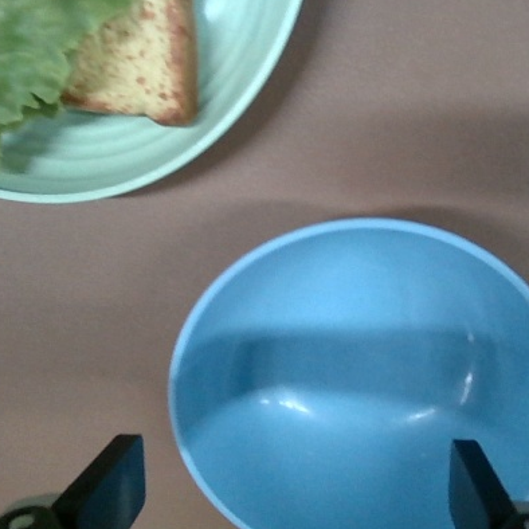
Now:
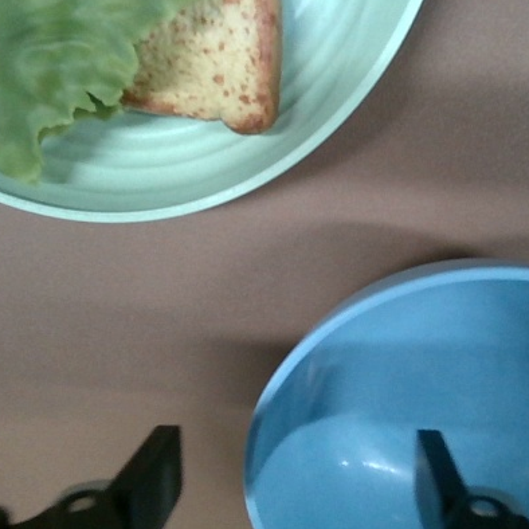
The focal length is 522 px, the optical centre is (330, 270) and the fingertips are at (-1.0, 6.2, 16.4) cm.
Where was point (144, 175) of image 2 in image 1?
[90, 164]
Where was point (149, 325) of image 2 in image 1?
[102, 300]
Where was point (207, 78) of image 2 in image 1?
[132, 80]
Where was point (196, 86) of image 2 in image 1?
[124, 87]
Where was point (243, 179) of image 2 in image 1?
[165, 162]
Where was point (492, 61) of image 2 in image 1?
[375, 60]
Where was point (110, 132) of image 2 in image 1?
[62, 130]
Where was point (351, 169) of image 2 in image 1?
[263, 153]
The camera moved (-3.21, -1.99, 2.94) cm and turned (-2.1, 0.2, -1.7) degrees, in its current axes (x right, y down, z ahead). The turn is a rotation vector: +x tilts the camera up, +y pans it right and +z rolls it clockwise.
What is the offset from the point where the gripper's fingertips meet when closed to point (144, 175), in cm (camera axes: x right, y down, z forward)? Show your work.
In image 1: (90, 164)
Lens distortion: small
Without the rotation = (90, 164) rotated by (2.1, -0.2, 1.7) degrees = (89, 137)
Shift in x = 89 - 144 = -55 px
Pixels from centre = 89 - 330 = -241 px
Depth = (focal length × move right - pixels from centre × move ahead) / shift = (522 × (-3.21) - (-241) × 2.94) / (-55) = (-1675.62 - (-708.54)) / (-55) = -967.08 / (-55) = 17.6 cm
Right of the camera = (x - centre x) × depth / focal length = (144 - 330) × 17.6 / 522 = -6.3 cm
Down from the camera = (y - centre y) × depth / focal length = (175 - 270) × 17.6 / 522 = -3.2 cm
Offset = (right, down, depth) - fingertips = (-6.3, -3.2, 17.6) - (-1.0, 6.2, 16.4) = (-5.3, -9.4, 1.2) cm
If I closed now, would that point be between the fingertips? no
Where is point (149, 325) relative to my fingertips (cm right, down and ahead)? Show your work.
In image 1: (102, 300)
Lens distortion: small
Without the rotation = (102, 300) rotated by (2.1, -0.2, 1.7) degrees = (100, 274)
Shift in y = 274 - 325 = -51 px
Pixels from centre = 274 - 270 = 4 px
Depth = (focal length × move down - pixels from centre × move ahead) / shift = (522 × (-1.99) - 4 × 2.94) / (-51) = (-1038.78 - 11.76) / (-51) = -1050.54 / (-51) = 20.6 cm
Right of the camera = (x - centre x) × depth / focal length = (149 - 330) × 20.6 / 522 = -7.1 cm
Down from the camera = (y - centre y) × depth / focal length = (325 - 270) × 20.6 / 522 = 2.2 cm
Offset = (right, down, depth) - fingertips = (-7.1, 2.2, 20.6) - (-1.0, 6.2, 16.4) = (-6.1, -4.0, 4.2) cm
If I closed now, would that point be between the fingertips? no
